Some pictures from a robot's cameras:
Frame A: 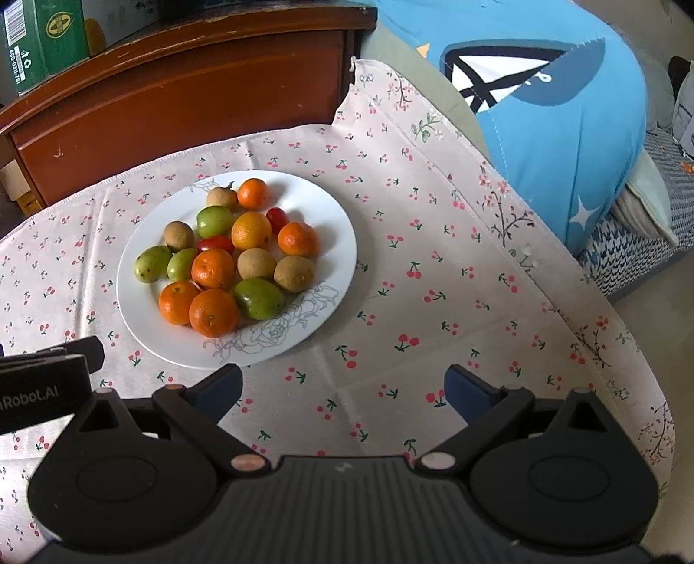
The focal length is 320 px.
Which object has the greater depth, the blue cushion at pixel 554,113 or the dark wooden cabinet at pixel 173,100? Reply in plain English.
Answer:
When the blue cushion at pixel 554,113 and the dark wooden cabinet at pixel 173,100 are compared by camera distance, the farther is the dark wooden cabinet.
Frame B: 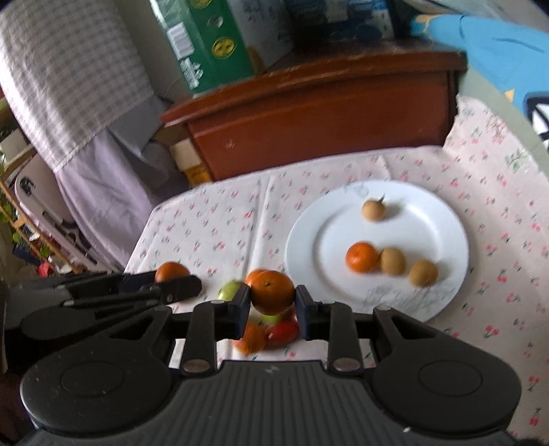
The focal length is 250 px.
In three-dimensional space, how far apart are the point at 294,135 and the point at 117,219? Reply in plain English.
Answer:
The distance of the point at 294,135 from the point at 117,219 is about 518mm.
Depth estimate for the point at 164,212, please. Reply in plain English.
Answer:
The distance between the lens and the point at 164,212 is 466mm.
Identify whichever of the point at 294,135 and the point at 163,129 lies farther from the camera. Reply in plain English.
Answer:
Of the point at 294,135 and the point at 163,129, the more distant from the viewpoint is the point at 163,129.
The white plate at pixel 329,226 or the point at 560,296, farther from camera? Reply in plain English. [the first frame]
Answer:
Of the white plate at pixel 329,226 and the point at 560,296, the one farther from the camera is the white plate at pixel 329,226.
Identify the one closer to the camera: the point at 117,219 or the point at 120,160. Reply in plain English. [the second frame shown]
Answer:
Depth-wise, of the point at 117,219 and the point at 120,160, the nearer is the point at 120,160.
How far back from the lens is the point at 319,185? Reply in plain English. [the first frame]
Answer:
From where the picture was taken, the point at 319,185 is about 316mm away.
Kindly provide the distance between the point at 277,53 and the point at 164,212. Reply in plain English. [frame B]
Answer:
The distance of the point at 277,53 from the point at 164,212 is about 372mm.
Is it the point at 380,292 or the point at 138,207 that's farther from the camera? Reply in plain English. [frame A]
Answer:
Comparing the point at 138,207 and the point at 380,292, the more distant object is the point at 138,207.
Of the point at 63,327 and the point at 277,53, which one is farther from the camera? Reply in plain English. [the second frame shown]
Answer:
In terms of distance to the camera, between the point at 277,53 and the point at 63,327 the larger belongs to the point at 277,53.
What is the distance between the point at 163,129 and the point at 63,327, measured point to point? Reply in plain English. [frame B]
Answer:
The point at 163,129 and the point at 63,327 are 633mm apart.
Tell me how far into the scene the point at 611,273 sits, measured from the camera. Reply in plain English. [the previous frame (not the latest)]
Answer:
From the lens, the point at 611,273 is about 321mm away.
